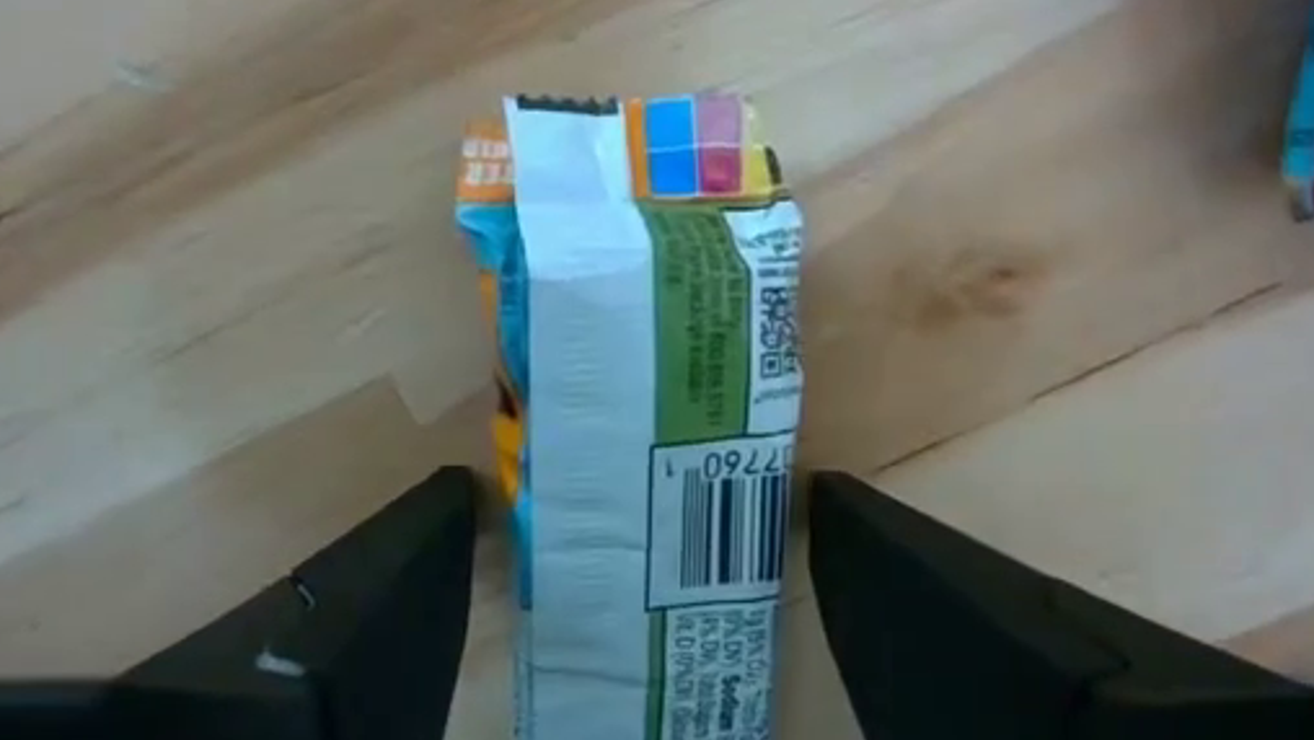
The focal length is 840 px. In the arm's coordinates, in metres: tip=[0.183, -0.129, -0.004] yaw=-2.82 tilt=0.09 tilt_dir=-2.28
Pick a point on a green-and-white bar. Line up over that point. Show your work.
Green-and-white bar: pixel (650, 407)
Where the gripper would land: (643, 506)
Offset right in the image ≈ -0.003 m
Offset up in the image ≈ 0.020 m
Image right, in the arm's axes = (cos(yaw), sin(yaw)) = (cos(-2.82), sin(-2.82)) = (-0.949, -0.316)
Image up, in the arm's axes = (-sin(yaw), cos(yaw)) = (0.316, -0.949)
Move = offset right × image right + offset up × image up = -0.003 × (-0.949, -0.316) + 0.020 × (0.316, -0.949) = (0.009, -0.018) m
New position = tip + move = (0.183, -0.129) + (0.009, -0.018) = (0.192, -0.147) m
Length of the move = √(0.009² + (-0.018)²) = 0.02012 m
Already lined up (within 0.02 m)? 0.02012 ≥ 0.02, so no
